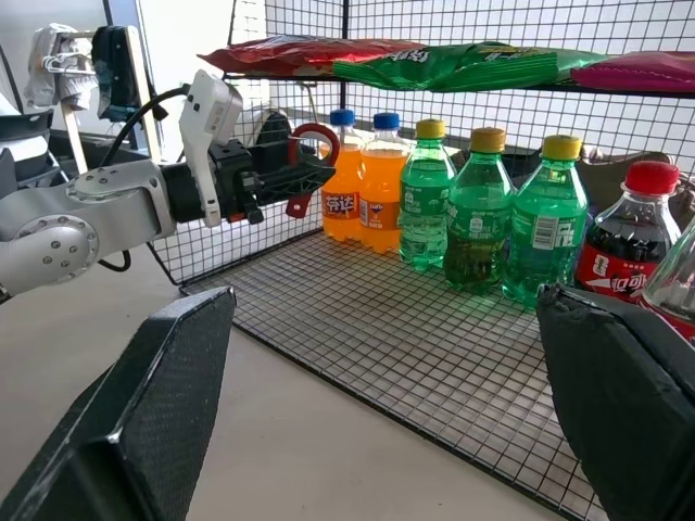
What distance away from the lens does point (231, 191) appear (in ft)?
1.080

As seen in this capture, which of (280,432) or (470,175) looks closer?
(280,432)

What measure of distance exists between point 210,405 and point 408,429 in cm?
22.0

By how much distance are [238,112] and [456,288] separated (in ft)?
0.865

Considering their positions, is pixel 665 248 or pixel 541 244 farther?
pixel 541 244

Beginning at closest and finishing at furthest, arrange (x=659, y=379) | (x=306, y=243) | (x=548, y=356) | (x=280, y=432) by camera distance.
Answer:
(x=659, y=379)
(x=548, y=356)
(x=280, y=432)
(x=306, y=243)

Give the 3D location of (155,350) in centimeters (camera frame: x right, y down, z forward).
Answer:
(-3.0, 1.4, 6.7)

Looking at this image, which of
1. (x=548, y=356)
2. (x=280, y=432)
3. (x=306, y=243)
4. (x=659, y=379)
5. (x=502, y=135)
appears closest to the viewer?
(x=659, y=379)

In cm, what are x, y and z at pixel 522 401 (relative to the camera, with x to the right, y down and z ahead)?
(12.5, 9.9, 29.6)

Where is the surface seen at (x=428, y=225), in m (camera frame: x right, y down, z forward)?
(0.086, -0.035, 0.436)

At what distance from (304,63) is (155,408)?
1.041 feet

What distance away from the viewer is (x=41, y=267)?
0.273m

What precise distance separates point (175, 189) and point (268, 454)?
199mm

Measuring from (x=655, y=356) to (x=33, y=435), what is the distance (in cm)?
33.7

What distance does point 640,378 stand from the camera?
64 millimetres

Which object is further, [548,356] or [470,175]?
[470,175]

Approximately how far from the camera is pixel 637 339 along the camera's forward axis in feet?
0.226

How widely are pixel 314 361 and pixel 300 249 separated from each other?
0.209 m

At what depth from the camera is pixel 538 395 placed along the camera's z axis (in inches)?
11.87

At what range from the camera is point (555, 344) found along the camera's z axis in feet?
0.293

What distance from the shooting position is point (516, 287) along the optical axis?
0.396 meters

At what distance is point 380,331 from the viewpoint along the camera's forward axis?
1.222 ft

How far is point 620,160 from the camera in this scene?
43.9 cm
